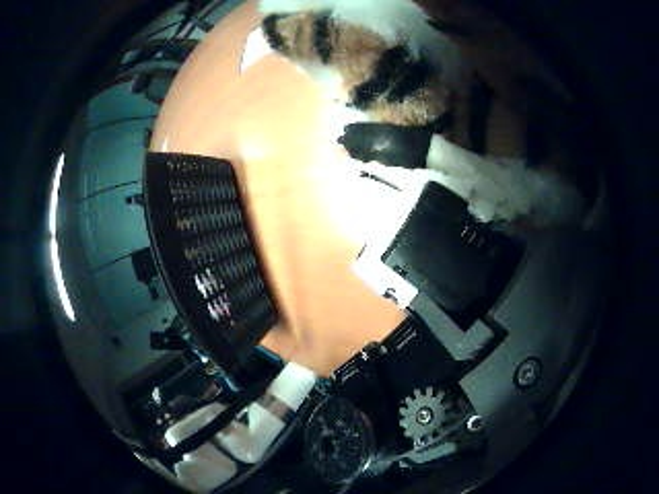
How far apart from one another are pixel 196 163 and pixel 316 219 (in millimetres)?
185

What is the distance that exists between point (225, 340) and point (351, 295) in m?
0.183

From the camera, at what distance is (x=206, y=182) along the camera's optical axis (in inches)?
6.77

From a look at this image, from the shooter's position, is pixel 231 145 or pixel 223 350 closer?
pixel 223 350

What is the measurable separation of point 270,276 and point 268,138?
0.676ft

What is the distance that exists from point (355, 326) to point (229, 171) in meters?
0.297

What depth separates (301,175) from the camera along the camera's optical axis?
0.166 meters

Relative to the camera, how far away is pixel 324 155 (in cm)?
14.8

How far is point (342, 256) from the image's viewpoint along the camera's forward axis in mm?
172

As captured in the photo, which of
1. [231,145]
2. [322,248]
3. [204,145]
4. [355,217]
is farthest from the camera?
[204,145]

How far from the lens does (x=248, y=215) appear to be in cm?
22.7

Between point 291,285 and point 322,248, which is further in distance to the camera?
point 291,285

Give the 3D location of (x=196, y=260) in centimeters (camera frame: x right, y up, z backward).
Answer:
(-16.0, -2.2, -15.5)

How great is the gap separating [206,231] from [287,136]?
0.158 m

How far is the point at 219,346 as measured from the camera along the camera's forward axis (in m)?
0.154

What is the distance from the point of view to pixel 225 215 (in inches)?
7.78

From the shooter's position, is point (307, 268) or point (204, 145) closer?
point (307, 268)

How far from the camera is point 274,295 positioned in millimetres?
254

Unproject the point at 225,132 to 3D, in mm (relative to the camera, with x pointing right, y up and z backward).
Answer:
(-179, 195, -206)

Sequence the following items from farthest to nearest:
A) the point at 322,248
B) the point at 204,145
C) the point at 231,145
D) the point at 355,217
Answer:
the point at 204,145, the point at 231,145, the point at 322,248, the point at 355,217

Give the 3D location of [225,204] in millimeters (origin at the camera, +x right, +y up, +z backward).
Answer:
(-148, 55, -199)

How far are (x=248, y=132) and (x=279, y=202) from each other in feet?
0.409

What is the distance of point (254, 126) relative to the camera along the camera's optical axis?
0.176 meters
